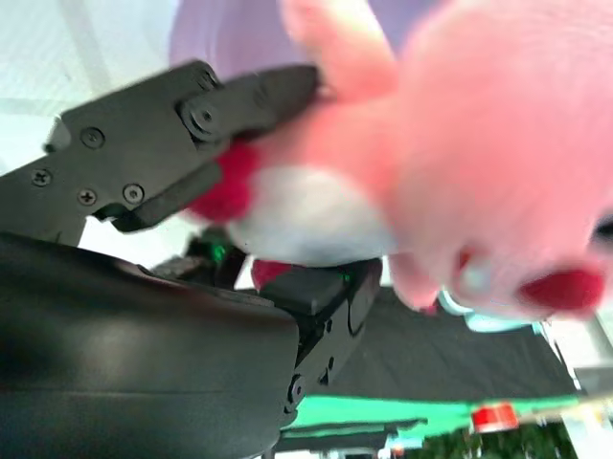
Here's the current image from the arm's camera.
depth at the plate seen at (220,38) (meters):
0.21
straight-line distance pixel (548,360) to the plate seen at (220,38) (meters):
0.96
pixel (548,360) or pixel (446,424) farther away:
pixel (446,424)
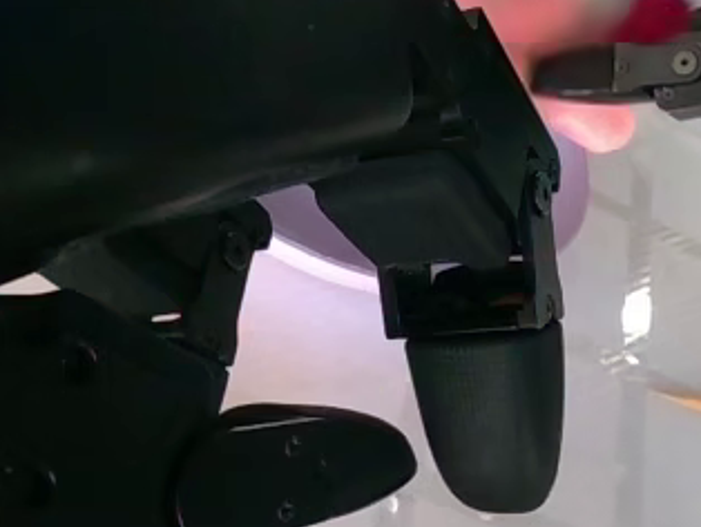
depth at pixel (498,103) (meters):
0.11
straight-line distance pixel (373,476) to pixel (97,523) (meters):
0.05
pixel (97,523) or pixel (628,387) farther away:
pixel (628,387)
